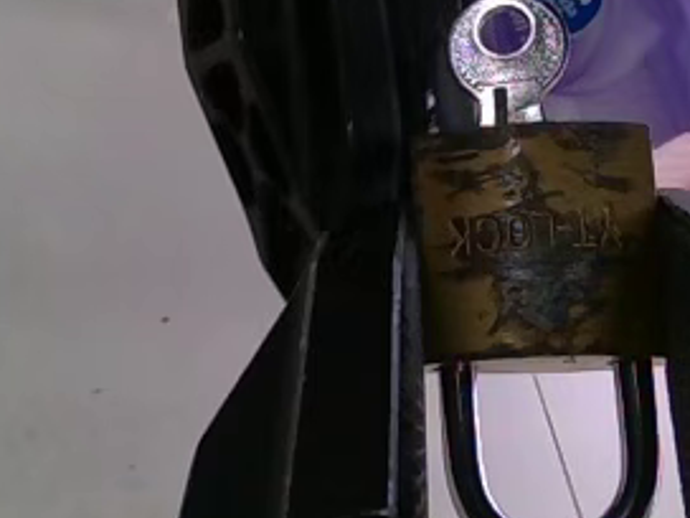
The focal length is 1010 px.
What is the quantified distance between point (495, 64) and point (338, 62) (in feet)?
0.056

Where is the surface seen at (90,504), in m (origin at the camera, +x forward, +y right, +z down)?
(0.188, -0.046, 0.044)

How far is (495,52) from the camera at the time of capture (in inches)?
4.01

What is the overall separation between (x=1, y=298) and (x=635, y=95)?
0.170 metres

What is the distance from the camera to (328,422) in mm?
68

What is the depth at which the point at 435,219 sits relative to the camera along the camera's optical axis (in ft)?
0.321

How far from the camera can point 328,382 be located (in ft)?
0.232

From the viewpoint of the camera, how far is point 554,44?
4.07 inches

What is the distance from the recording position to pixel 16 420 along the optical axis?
18.7cm

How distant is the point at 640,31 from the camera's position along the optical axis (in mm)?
267

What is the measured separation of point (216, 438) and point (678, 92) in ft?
0.741

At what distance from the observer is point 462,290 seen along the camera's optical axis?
0.318ft

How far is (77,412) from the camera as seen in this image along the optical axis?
0.195 meters

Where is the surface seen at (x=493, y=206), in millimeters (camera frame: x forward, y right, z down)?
(96, 14, -5)

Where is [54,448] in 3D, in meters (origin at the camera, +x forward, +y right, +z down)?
(0.189, -0.053, 0.034)
